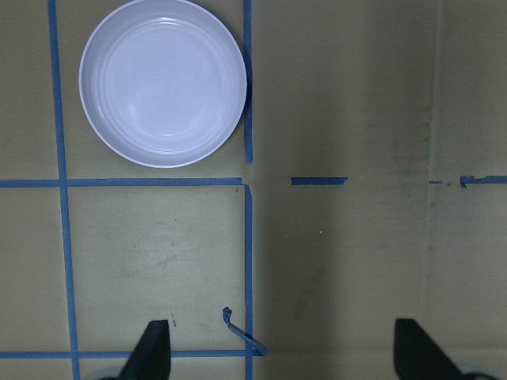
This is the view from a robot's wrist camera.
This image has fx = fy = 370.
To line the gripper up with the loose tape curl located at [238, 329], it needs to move 4 centimetres left.
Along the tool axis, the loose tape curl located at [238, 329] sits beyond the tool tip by 33 centimetres.
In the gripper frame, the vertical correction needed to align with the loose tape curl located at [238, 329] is 17 centimetres down.
